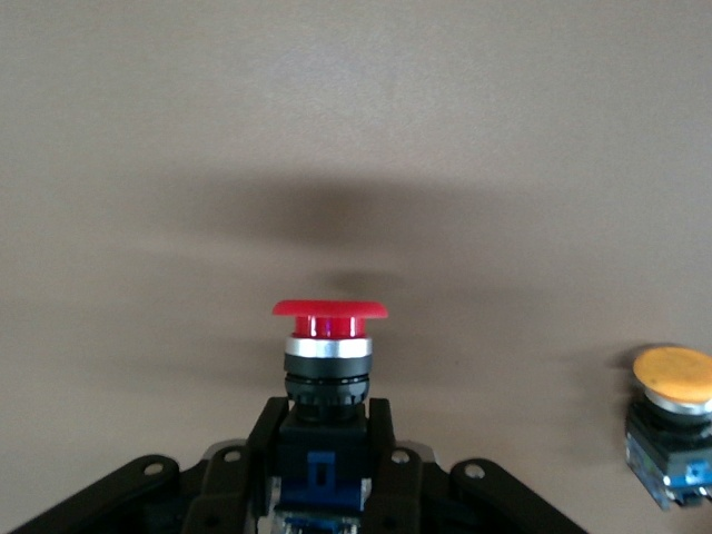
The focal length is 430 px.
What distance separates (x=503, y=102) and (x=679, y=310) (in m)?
0.147

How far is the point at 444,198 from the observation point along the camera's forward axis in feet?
0.688

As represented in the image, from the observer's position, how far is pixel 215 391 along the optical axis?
0.785 feet

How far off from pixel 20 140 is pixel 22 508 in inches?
8.69

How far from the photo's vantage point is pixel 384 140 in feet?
0.663

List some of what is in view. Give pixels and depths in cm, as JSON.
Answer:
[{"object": "button", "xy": [324, 368], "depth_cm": 13.4}]

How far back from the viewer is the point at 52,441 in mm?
248

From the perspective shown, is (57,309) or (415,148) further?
(57,309)

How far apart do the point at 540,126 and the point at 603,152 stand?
1.34 inches

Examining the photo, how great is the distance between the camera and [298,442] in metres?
0.126

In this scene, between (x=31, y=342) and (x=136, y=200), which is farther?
(x=31, y=342)

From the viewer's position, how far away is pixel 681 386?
203 millimetres

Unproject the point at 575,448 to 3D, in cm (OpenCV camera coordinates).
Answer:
(12.8, 10.6, 25.1)

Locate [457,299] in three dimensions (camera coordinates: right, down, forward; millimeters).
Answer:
(52, 16, 225)

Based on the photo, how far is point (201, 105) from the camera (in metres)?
0.197

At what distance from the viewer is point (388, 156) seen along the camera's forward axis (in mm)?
204
